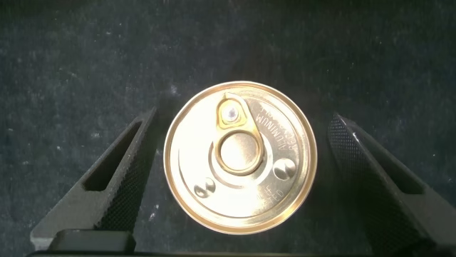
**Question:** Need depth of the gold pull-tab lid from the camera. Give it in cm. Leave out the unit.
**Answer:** 9.9

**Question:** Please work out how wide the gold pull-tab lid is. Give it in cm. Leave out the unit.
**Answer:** 1.9

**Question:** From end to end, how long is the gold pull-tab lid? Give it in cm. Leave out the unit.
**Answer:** 3.4

